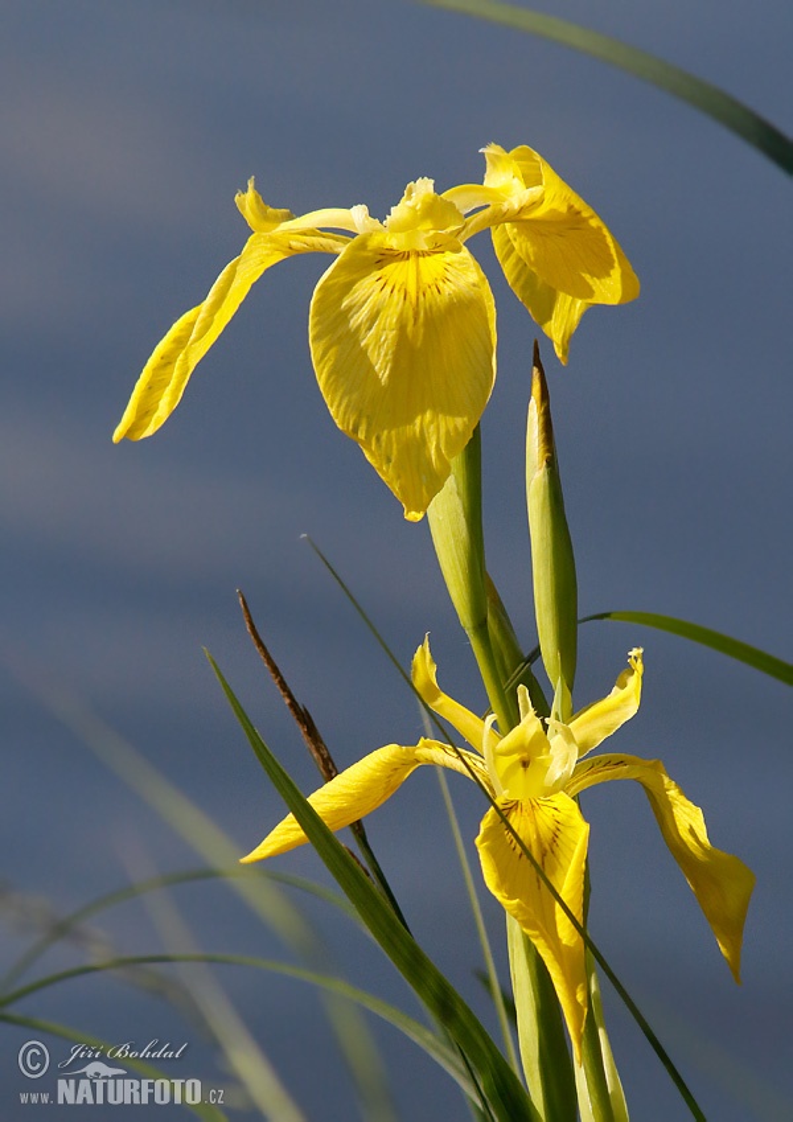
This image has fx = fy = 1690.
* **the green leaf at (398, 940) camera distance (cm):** 27
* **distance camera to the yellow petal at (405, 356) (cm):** 27
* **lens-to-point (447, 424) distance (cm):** 27
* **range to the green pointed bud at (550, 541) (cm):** 30
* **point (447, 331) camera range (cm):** 27
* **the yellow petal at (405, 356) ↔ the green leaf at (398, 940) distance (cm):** 9
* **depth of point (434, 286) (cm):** 28
